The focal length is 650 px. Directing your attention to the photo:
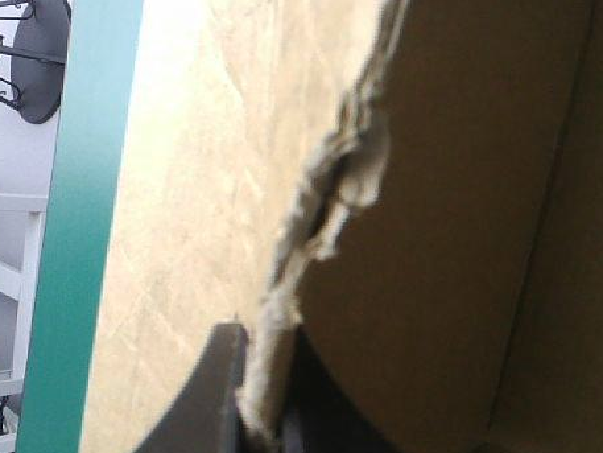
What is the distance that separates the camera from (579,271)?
0.794 feet

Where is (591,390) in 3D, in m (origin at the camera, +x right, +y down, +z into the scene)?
(0.100, 0.056, 0.239)

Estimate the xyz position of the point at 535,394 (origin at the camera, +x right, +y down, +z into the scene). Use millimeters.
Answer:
(85, 62, 253)

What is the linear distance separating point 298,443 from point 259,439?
0.012 m

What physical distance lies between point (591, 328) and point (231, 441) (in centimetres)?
19.4

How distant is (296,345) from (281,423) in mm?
18

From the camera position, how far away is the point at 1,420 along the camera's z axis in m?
3.048

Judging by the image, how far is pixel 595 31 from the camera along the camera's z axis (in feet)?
0.785

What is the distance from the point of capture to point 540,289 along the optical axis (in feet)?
0.825

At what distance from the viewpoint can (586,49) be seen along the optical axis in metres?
0.243

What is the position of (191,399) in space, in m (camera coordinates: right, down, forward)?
(-0.015, 0.023, 0.089)

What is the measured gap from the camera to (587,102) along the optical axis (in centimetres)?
24.1

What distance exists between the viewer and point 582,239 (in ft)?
0.794

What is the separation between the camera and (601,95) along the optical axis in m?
0.238

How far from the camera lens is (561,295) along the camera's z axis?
0.247 metres
